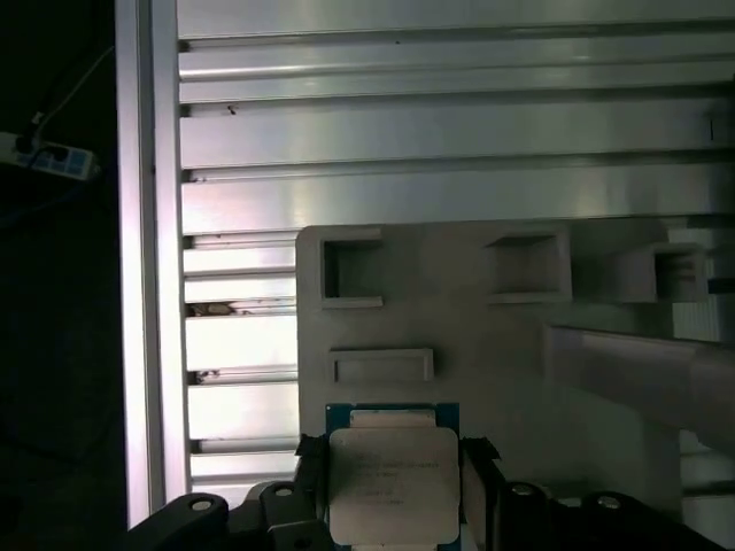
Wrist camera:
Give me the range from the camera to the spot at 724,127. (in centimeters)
27 centimeters from the camera.
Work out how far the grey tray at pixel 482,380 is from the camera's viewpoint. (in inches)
Its depth is about 10 inches.
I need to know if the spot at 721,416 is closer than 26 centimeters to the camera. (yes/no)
Yes.
